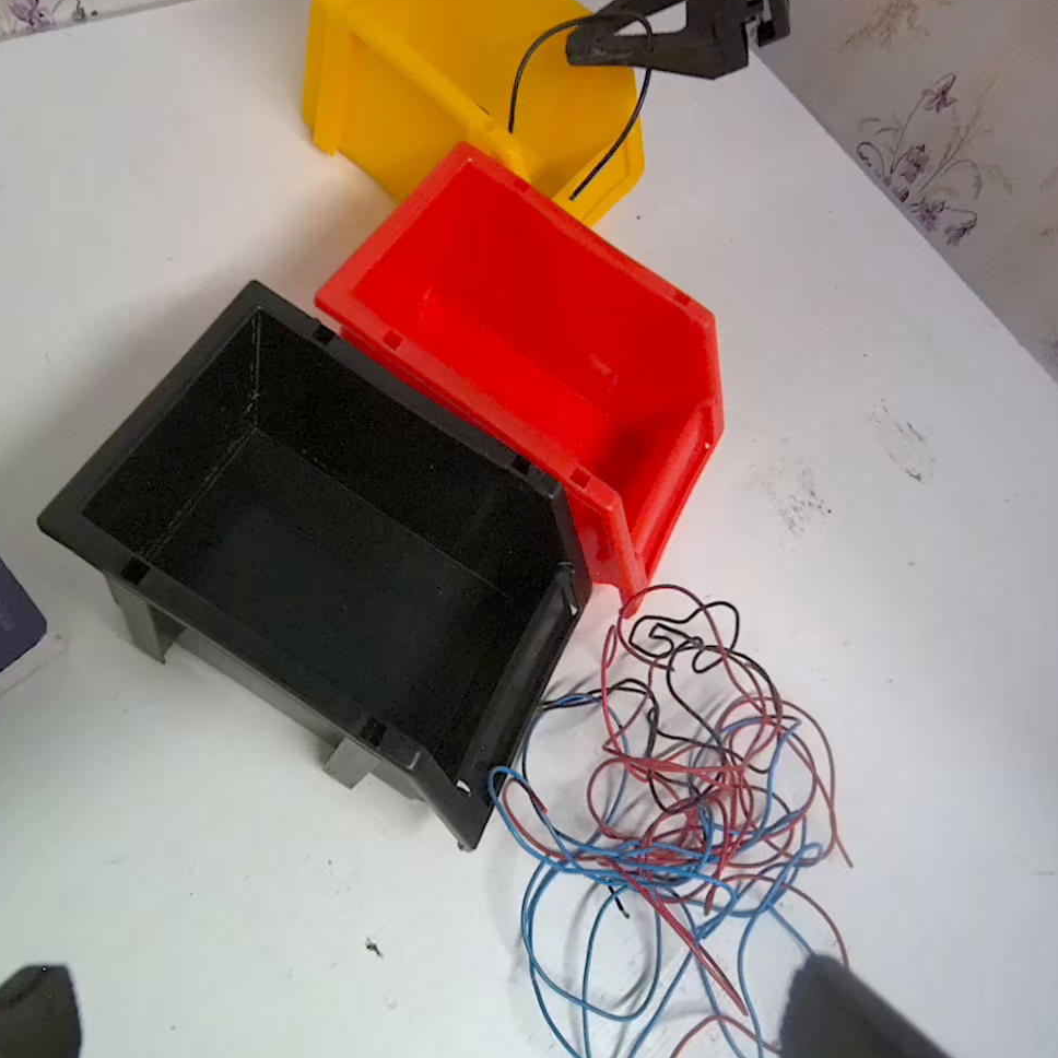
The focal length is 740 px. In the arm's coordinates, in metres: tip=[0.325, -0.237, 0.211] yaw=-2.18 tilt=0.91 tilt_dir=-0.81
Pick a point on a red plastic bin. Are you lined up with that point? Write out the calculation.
Red plastic bin: pixel (483, 293)
Where the gripper would land, going straight down: (300, 947)
Error right in the image ≈ 0.071 m
Error up in the image ≈ 0.285 m
Image right, in the arm's axes = (cos(yaw), sin(yaw)) = (cos(-2.18), sin(-2.18)) = (-0.572, -0.820)
Image up, in the arm's axes = (-sin(yaw), cos(yaw)) = (0.820, -0.572)
Move = error right * image right + error up * image up = 0.071 * (-0.572, -0.820) + 0.285 * (0.820, -0.572) = (0.193, -0.221) m
New position = tip + move = (0.325, -0.237) + (0.193, -0.221) = (0.518, -0.458) m
Length of the move = sqrt(0.193^2 + (-0.221)^2) = 0.293 m
Lined up (within 0.02 m)? 0.293 >= 0.02, so no
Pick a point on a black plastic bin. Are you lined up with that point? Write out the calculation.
Black plastic bin: pixel (294, 516)
Where the gripper would land, going straight down: (300, 947)
Error right in the image ≈ -0.015 m
Error up in the image ≈ 0.164 m
Image right, in the arm's axes = (cos(yaw), sin(yaw)) = (cos(-2.18), sin(-2.18)) = (-0.572, -0.820)
Image up, in the arm's axes = (-sin(yaw), cos(yaw)) = (0.820, -0.572)
Move = error right * image right + error up * image up = -0.015 * (-0.572, -0.820) + 0.164 * (0.820, -0.572) = (0.143, -0.082) m
New position = tip + move = (0.325, -0.237) + (0.143, -0.082) = (0.468, -0.319) m
Length of the move = sqrt(0.143^2 + (-0.082)^2) = 0.165 m
Lined up (within 0.02 m)? 0.165 >= 0.02, so no
